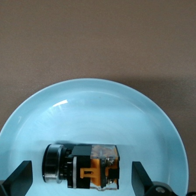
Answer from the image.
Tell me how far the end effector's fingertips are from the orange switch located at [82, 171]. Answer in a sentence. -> The straight-line distance between the gripper tips and the orange switch located at [82, 171] is 1.0 in.
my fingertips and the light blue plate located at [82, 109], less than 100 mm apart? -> Yes
